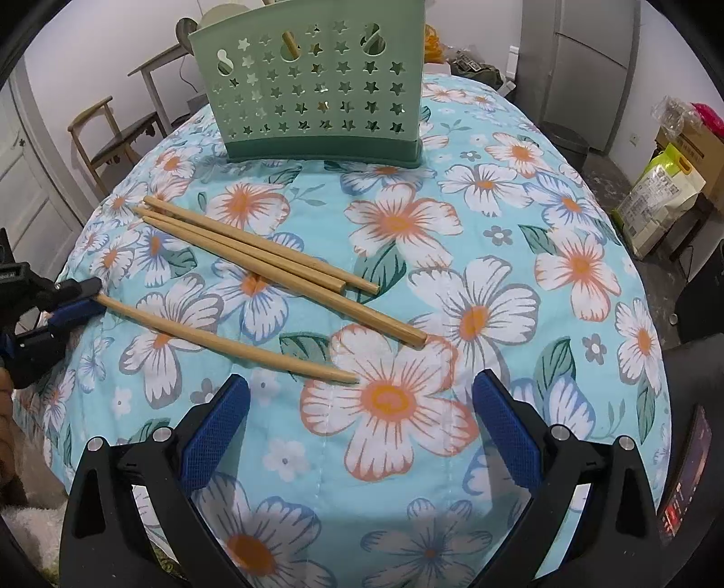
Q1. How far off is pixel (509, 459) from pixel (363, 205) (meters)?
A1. 0.155 meters

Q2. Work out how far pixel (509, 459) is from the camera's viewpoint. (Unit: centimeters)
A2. 7.1 centimeters

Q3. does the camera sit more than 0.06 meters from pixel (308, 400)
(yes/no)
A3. Yes

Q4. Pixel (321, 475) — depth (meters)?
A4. 0.090 meters

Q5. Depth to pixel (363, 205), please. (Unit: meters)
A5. 0.168 meters

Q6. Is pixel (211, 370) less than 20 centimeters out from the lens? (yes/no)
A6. Yes

